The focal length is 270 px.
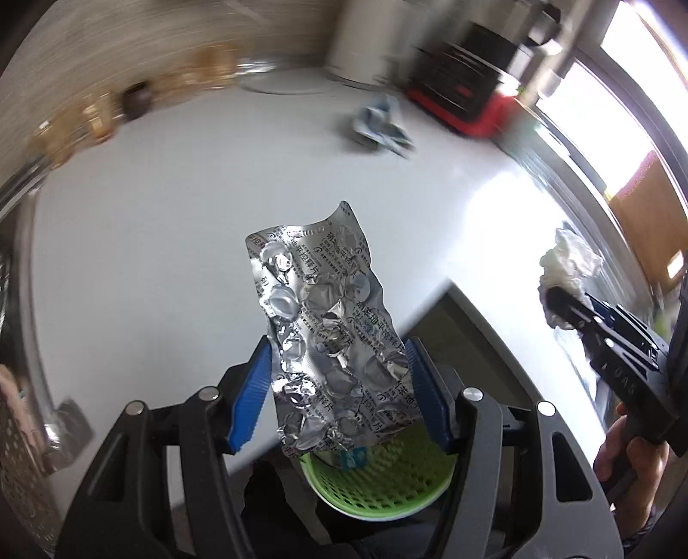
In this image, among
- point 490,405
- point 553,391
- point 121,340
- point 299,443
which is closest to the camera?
point 490,405

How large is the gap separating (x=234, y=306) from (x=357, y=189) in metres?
0.196

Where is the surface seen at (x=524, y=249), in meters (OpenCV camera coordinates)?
(0.292, -0.049, 0.343)

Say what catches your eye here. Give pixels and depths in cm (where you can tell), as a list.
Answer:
- green mesh bin (378, 482)
- crumpled silver foil blister pack (327, 318): 11.9 cm

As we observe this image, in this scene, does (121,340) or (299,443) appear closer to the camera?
(299,443)

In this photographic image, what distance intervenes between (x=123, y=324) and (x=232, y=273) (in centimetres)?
11.6

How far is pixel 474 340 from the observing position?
30.0 centimetres

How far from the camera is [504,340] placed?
0.831 ft

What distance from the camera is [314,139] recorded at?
0.341 metres

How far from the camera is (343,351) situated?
11.5 centimetres

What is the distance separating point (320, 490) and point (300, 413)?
0.272 m

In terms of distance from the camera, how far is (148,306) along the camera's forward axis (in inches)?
7.37

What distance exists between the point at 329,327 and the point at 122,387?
188 millimetres

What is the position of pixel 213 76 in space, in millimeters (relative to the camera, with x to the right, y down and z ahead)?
(-240, -388, 350)

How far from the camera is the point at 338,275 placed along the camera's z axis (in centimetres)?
12.2

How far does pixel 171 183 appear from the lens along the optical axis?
0.252 m

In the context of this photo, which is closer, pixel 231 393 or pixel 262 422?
pixel 231 393

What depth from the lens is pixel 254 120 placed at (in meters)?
0.341
